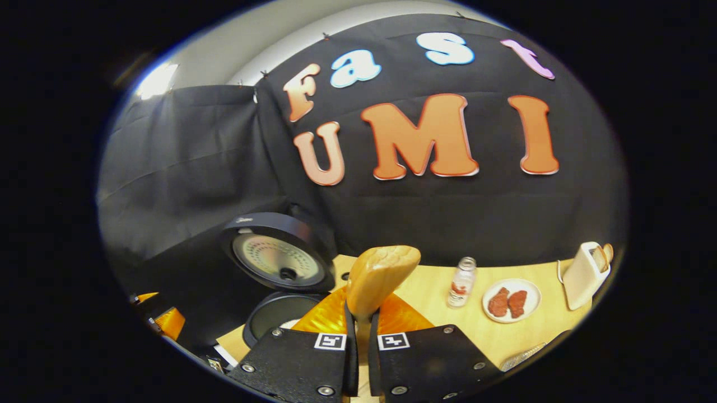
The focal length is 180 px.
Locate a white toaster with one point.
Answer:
[583, 277]

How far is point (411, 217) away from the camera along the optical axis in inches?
25.87

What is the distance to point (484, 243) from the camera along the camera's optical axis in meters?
0.532

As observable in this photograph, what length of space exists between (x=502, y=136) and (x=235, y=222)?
2.420 ft

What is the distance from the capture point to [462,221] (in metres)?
0.560

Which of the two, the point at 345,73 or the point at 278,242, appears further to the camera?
the point at 345,73

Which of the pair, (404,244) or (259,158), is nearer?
(404,244)

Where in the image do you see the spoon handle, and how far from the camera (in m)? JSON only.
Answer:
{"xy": [380, 273], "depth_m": 0.084}

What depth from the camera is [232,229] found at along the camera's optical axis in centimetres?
25.0

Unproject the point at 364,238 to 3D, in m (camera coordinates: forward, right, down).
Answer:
(0.813, 0.021, 0.178)

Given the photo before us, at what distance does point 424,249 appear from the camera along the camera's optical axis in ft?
2.200

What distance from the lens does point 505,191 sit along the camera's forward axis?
0.447 meters

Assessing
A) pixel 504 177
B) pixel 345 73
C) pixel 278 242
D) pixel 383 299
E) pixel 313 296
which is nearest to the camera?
pixel 383 299

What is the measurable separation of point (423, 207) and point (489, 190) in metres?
0.251

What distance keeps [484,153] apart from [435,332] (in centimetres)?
58.7

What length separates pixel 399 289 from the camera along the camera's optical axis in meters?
0.532

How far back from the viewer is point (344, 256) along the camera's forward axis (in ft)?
2.751

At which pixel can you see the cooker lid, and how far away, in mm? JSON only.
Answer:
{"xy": [276, 258], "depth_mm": 316}

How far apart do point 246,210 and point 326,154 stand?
0.570m

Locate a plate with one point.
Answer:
(511, 313)

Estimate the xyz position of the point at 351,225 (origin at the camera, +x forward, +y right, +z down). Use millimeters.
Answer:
(825, -38, 109)

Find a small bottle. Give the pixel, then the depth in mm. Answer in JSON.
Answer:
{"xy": [462, 280], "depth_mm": 347}
